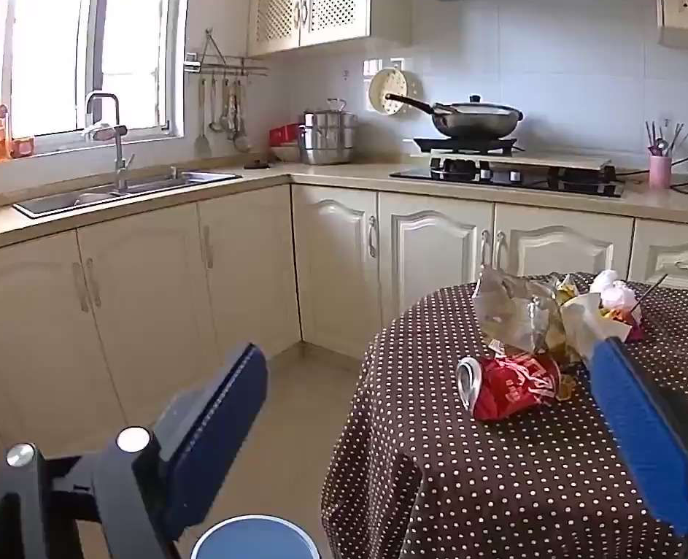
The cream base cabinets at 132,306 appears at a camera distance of 4 ft.
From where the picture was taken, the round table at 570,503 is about 1 ft away.
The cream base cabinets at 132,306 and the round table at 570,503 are 4 ft apart.
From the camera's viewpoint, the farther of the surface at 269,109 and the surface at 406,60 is the surface at 269,109.
